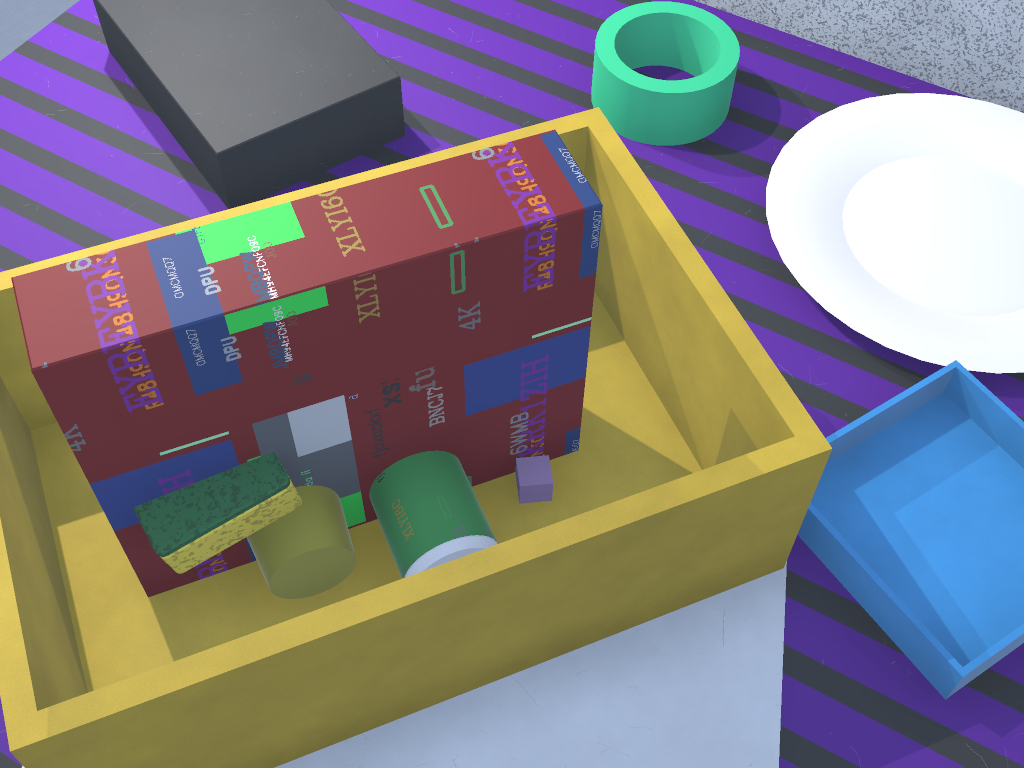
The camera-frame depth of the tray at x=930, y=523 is 680 mm.
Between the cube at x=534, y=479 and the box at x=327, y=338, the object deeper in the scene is the cube.
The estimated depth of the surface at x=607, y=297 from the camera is 760 mm.
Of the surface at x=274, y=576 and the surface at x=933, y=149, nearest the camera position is the surface at x=274, y=576.
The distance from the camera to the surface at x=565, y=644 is 624 mm.
